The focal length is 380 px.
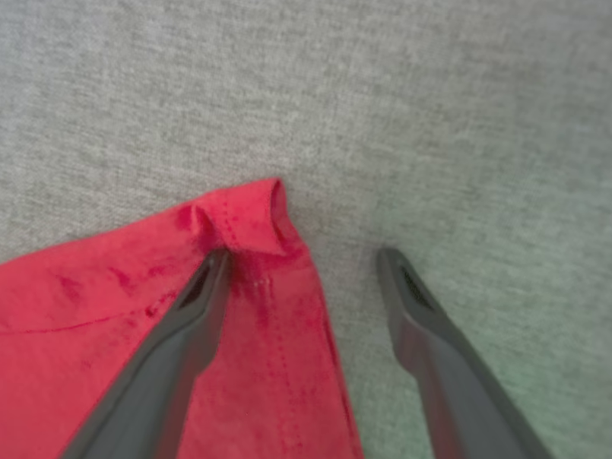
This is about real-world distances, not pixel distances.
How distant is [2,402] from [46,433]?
17 millimetres

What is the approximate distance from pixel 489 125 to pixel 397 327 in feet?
0.157

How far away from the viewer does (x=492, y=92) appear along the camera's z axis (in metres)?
0.080

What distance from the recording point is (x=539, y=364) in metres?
0.087

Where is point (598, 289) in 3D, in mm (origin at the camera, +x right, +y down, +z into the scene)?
(66, 13, 83)

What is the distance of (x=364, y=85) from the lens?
8.3cm

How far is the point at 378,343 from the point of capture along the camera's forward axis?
9.0 centimetres

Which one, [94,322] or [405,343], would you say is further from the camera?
[94,322]

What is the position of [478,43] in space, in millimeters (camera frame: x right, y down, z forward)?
(37, -40, 79)

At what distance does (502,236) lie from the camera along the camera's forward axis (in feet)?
0.273

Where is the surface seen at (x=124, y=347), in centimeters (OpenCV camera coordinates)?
(-5.0, 3.3, 10.0)

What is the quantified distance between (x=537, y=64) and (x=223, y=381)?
0.341 feet

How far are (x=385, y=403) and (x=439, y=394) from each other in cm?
2.9

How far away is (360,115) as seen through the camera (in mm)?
83

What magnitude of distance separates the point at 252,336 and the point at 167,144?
52 mm

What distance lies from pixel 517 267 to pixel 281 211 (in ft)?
0.181

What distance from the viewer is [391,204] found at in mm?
85

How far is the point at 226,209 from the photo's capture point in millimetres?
87

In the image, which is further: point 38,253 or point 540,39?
point 38,253

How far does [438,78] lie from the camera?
0.081 metres
